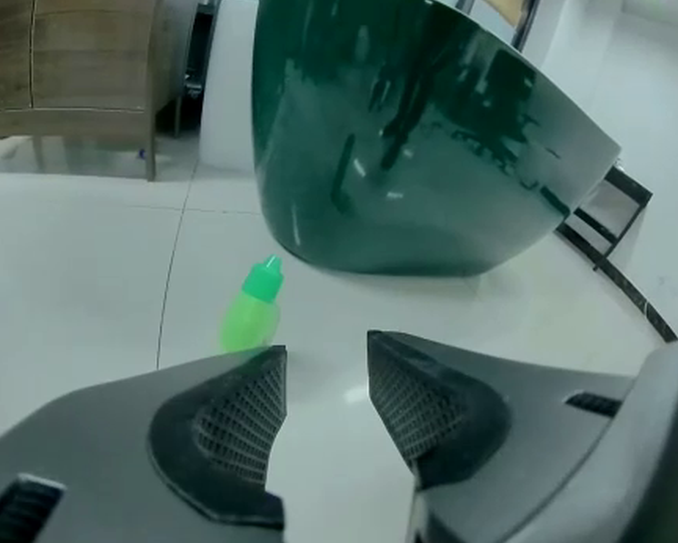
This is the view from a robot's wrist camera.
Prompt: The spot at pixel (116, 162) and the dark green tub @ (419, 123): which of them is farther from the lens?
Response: the spot at pixel (116, 162)

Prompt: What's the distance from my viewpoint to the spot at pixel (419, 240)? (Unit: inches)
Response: 19.1 inches

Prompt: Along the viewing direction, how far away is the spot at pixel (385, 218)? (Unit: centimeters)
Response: 41.0 centimeters

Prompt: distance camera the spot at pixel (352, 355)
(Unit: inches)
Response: 16.7 inches

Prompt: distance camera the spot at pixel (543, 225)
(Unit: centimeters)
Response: 56.7 centimeters

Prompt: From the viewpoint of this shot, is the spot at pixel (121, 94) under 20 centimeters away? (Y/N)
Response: N

